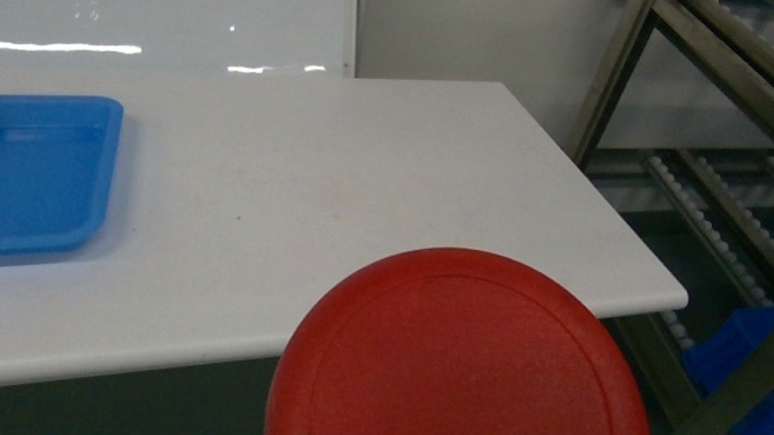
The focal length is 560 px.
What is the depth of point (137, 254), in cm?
51.4
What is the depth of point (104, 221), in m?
0.539
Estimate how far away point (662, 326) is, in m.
1.229
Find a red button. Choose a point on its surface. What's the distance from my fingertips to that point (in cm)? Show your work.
Where the fingertips would meet: pixel (422, 350), depth ≈ 10.0 cm
Red button: pixel (457, 398), depth ≈ 6.7 cm
Forward = object depth − fingertip depth = 6.7 − 10.0 = -3.3 cm
Right of the fingertips ≈ 0.1 cm
Down from the fingertips ≈ -0.1 cm
Straight-line distance = √(forward² + right² + down²) = √((-3.3)² + 0.1² + (-0.1)²) = 3.3 cm
